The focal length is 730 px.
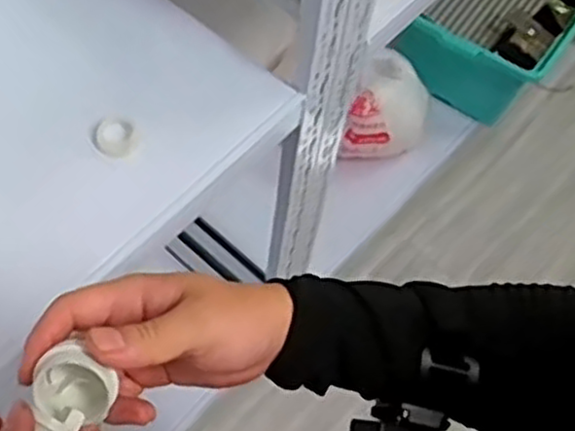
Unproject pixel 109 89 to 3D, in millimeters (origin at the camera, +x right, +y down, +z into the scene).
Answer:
(-223, -157, 891)

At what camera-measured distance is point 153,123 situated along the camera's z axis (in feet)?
2.900

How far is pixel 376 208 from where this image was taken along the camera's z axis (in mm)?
1798

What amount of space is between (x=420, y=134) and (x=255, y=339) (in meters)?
1.350

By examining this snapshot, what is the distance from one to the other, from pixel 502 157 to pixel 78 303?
1.621m

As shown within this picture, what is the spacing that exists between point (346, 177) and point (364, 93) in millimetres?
248

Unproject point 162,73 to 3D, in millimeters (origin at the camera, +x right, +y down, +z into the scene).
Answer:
(-151, -172, 870)

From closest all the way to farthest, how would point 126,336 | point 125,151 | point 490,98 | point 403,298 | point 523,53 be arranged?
1. point 126,336
2. point 403,298
3. point 125,151
4. point 523,53
5. point 490,98

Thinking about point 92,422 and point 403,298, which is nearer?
point 92,422

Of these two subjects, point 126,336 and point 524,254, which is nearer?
point 126,336

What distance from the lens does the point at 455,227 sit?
1858mm

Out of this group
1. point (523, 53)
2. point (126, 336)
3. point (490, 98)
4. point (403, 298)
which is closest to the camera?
point (126, 336)

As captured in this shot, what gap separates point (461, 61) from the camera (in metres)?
1.732

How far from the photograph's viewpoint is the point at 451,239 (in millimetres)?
1865

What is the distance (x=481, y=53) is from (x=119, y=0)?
1016mm

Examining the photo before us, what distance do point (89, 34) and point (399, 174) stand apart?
3.287 feet

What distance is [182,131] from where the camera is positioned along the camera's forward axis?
877mm

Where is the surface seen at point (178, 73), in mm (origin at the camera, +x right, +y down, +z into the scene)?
(-131, -170, 865)

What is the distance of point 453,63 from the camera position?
1753mm

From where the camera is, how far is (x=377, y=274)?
1914 mm

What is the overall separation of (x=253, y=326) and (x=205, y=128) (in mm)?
512

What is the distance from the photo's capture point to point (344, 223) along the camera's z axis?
5.952 feet

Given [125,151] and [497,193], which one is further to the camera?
[497,193]
